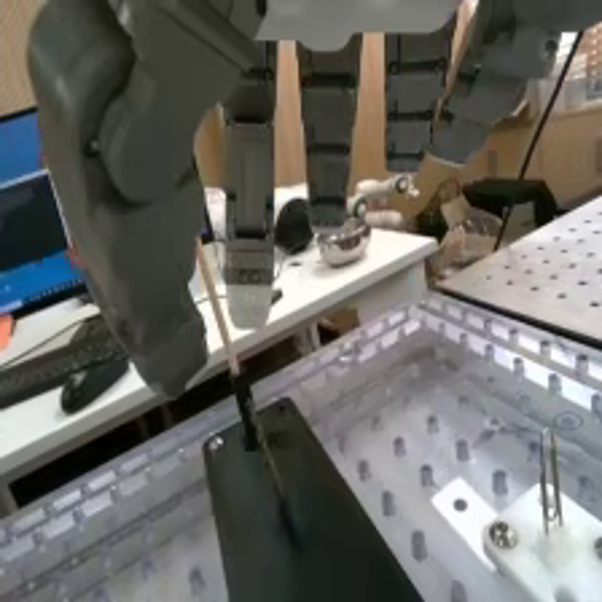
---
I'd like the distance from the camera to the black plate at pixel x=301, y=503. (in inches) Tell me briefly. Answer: Roughly 7.6 inches.
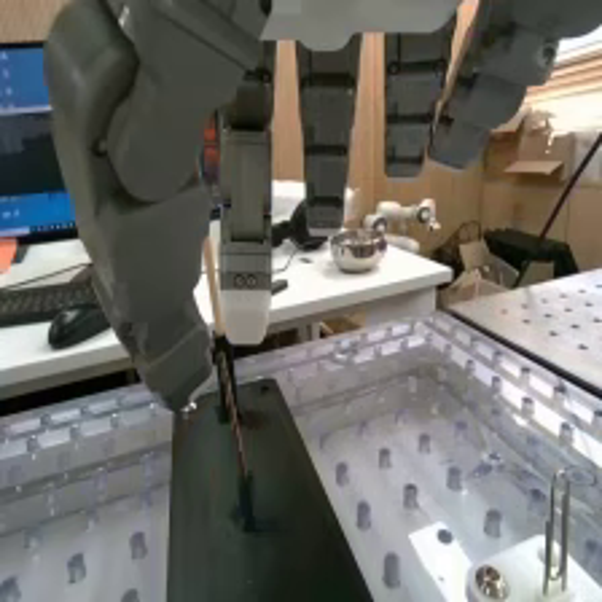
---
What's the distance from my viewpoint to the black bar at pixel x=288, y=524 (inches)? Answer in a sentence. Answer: It's about 6.1 inches away.
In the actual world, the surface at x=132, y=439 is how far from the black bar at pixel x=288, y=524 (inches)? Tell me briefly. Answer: About 5.1 inches apart.
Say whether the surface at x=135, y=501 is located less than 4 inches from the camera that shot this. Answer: no
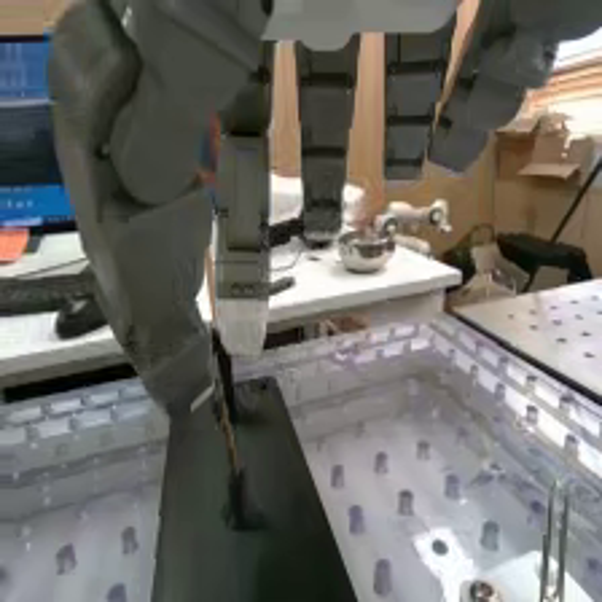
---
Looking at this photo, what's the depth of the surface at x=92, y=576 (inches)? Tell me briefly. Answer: Depth: 5.9 inches.
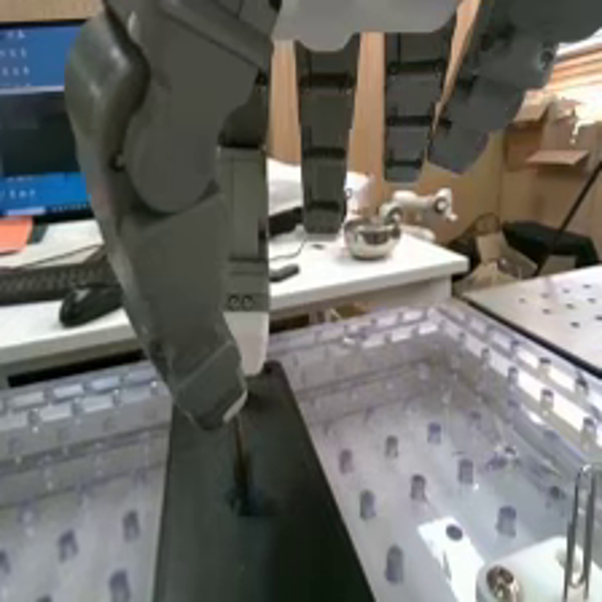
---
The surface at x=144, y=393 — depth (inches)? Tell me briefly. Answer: 9.8 inches, roughly.
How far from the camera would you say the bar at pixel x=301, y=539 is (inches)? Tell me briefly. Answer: 5.3 inches from the camera.
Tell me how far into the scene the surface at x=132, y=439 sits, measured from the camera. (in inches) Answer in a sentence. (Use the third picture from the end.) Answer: I'd estimate 9.2 inches.
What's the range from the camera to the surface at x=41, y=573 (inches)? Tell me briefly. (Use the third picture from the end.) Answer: Roughly 6.2 inches.
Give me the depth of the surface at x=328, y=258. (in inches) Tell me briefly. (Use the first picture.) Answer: Estimated at 29.7 inches.
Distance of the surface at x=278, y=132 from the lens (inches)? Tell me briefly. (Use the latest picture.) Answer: 89.8 inches from the camera.
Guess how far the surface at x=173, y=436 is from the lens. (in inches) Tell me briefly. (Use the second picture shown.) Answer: 8.4 inches, roughly.
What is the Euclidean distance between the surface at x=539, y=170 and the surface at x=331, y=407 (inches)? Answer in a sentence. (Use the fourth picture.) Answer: That's roughly 117.3 inches.
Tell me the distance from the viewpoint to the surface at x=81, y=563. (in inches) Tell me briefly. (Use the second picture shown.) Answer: Roughly 6.3 inches.
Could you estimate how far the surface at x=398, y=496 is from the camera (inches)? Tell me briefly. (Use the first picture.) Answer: About 7.6 inches from the camera.
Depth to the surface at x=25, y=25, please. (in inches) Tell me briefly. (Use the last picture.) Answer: About 31.1 inches from the camera.
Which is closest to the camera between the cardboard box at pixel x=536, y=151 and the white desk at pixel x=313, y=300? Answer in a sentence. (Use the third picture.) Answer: It's the white desk.
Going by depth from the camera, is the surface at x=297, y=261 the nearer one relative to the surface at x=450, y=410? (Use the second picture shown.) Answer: no
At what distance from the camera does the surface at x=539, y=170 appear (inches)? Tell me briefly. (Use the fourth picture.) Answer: About 102.1 inches from the camera.
